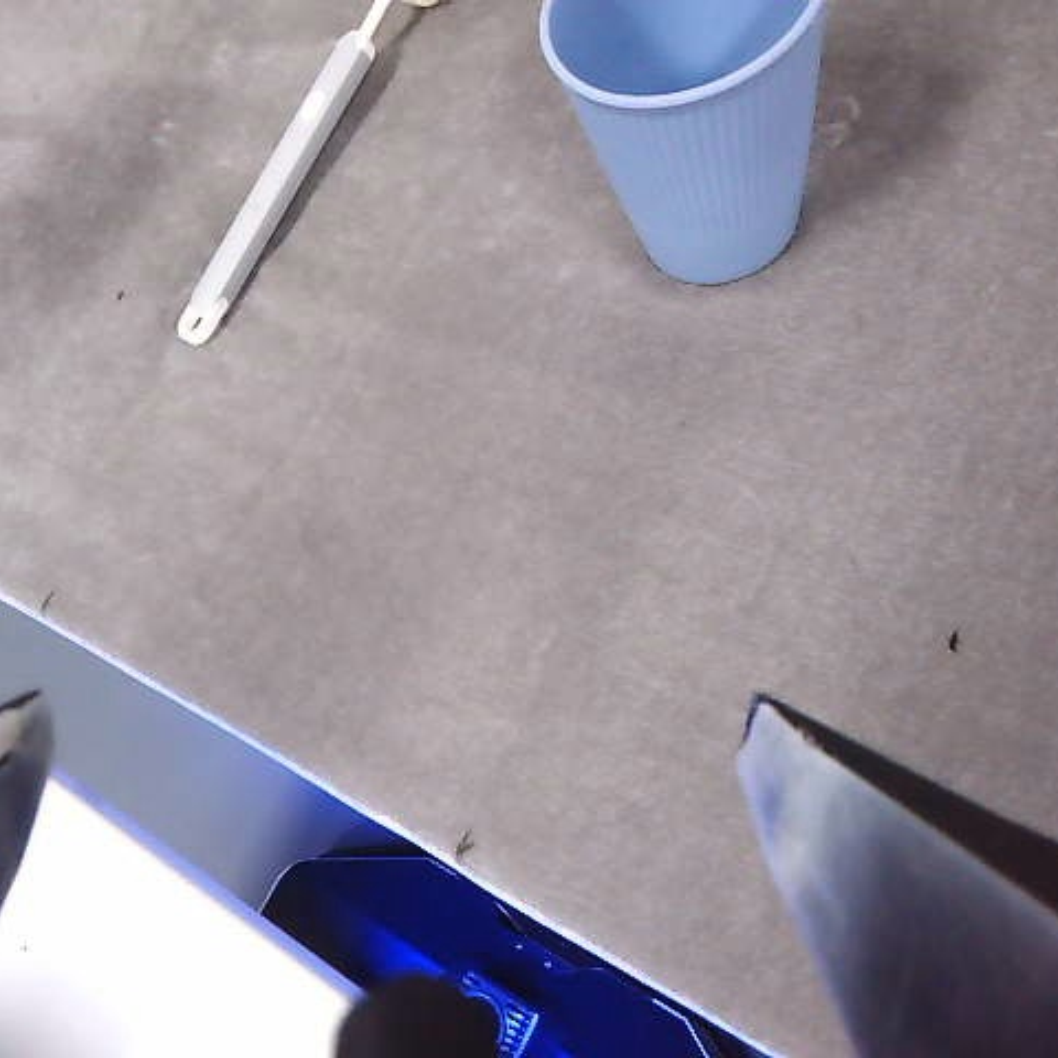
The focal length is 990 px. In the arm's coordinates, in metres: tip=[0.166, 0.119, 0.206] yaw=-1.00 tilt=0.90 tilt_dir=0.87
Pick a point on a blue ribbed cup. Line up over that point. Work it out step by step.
Blue ribbed cup: pixel (721, 109)
Where the gripper would land: (626, 897)
Error right in the picture ≈ 0.061 m
Error up in the picture ≈ 0.187 m
Picture right, in the arm's axes = (cos(yaw), sin(yaw)) = (cos(-1.00), sin(-1.00)) = (0.540, -0.841)
Picture up, in the arm's axes = (-sin(yaw), cos(yaw)) = (0.841, 0.540)
Move = error right * picture right + error up * picture up = 0.061 * (0.540, -0.841) + 0.187 * (0.841, 0.540) = (0.190, 0.050) m
Target = tip + move = (0.166, 0.119) + (0.190, 0.050) = (0.356, 0.169) m
Length of the move = sqrt(0.190^2 + 0.050^2) = 0.196 m
Lined up before moving (within 0.02 m)? 0.196 >= 0.02, so no
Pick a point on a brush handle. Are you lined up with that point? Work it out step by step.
Brush handle: pixel (225, 274)
Where the gripper would land: (626, 897)
Error right in the picture ≈ -0.151 m
Error up in the picture ≈ 0.270 m
Picture right, in the arm's axes = (cos(yaw), sin(yaw)) = (cos(-1.00), sin(-1.00)) = (0.540, -0.841)
Picture up, in the arm's axes = (-sin(yaw), cos(yaw)) = (0.841, 0.540)
Move = error right * picture right + error up * picture up = -0.151 * (0.540, -0.841) + 0.270 * (0.841, 0.540) = (0.146, 0.273) m
Target = tip + move = (0.166, 0.119) + (0.146, 0.273) = (0.312, 0.392) m
Length of the move = sqrt(0.146^2 + 0.273^2) = 0.310 m
Lined up (within 0.02 m)? 0.310 >= 0.02, so no
